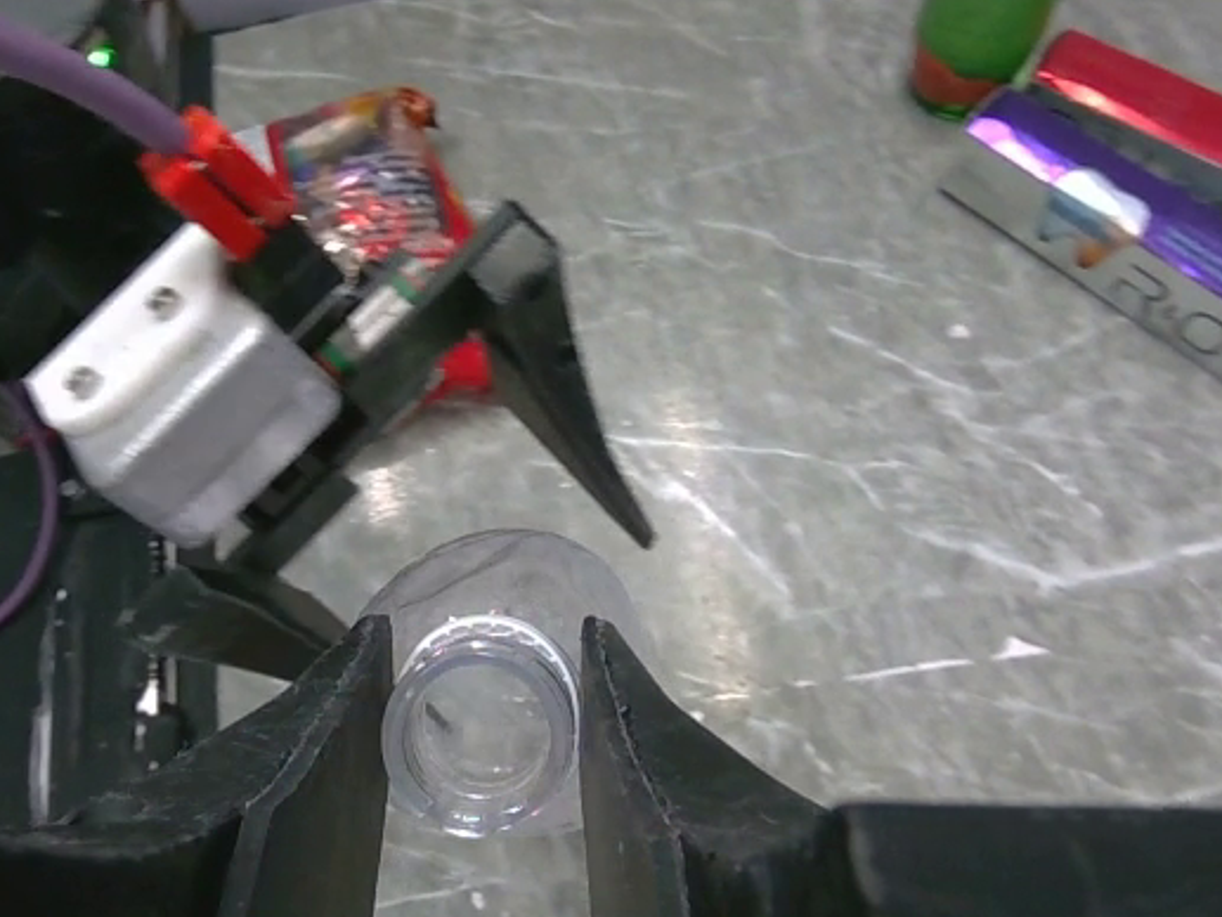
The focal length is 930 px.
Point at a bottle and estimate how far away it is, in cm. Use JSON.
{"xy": [982, 24], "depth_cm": 48.8}
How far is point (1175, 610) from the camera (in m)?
0.453
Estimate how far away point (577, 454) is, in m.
0.275
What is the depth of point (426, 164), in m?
0.550
